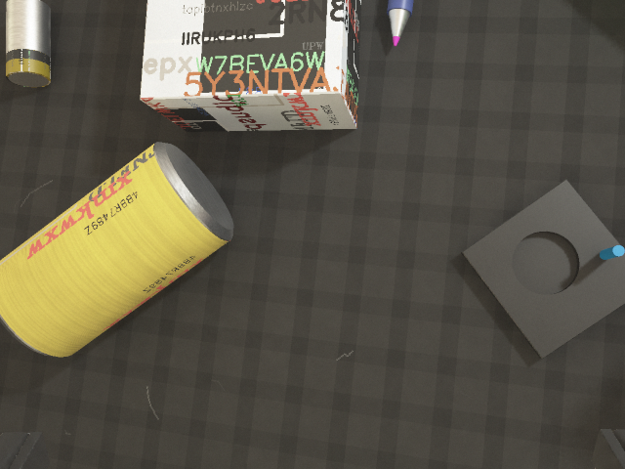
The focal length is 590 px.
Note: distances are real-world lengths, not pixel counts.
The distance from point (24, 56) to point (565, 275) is 343 millimeters.
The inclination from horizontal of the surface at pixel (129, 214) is 5 deg.
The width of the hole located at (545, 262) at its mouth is 33 millimeters.
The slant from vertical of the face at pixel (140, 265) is 44 deg.
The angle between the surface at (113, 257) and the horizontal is 26 deg.
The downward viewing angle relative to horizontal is 76 deg.
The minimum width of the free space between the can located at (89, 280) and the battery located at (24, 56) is 99 millimeters.
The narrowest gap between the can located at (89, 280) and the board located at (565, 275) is 125 millimeters.
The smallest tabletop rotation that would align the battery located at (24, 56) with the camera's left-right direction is 86 deg.
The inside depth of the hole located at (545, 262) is 6 millimeters.
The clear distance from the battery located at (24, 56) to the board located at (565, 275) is 279 millimeters.
